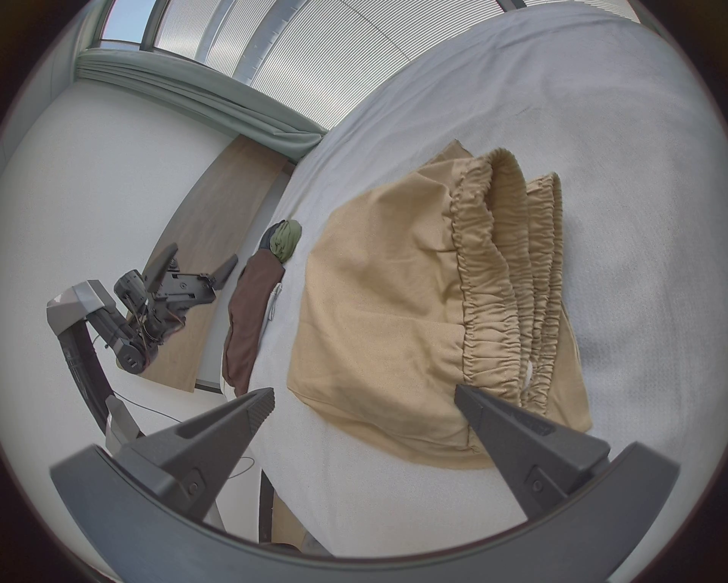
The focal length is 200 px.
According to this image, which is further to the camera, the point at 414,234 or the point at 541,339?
the point at 414,234

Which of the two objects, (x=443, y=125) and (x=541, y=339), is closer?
(x=541, y=339)

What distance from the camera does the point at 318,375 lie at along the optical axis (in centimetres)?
15.2

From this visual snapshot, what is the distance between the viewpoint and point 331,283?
0.633 feet

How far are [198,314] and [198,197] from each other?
1.999 ft

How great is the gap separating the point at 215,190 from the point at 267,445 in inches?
46.97

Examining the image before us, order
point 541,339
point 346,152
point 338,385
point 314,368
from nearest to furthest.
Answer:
point 541,339 < point 338,385 < point 314,368 < point 346,152

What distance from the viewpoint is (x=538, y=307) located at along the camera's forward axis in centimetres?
8.2

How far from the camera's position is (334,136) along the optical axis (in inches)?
30.86

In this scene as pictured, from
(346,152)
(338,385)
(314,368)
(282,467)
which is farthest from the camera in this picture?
(346,152)

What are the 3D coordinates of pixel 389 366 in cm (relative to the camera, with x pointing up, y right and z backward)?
(-4.6, 1.7, -11.7)

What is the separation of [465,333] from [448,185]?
98mm

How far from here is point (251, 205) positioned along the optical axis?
0.98m

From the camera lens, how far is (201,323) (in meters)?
0.72

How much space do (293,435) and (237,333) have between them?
351 millimetres

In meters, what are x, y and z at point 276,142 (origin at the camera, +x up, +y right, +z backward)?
(0.920, -0.532, -0.971)

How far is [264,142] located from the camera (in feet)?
3.15

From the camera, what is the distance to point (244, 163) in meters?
0.96

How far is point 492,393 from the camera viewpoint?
7.6 cm

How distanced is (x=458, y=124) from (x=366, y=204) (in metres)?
0.16

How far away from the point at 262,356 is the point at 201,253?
0.76m

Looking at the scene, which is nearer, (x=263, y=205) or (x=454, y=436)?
(x=454, y=436)

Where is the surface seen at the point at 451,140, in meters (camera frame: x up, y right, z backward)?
(0.174, 0.102, -0.180)
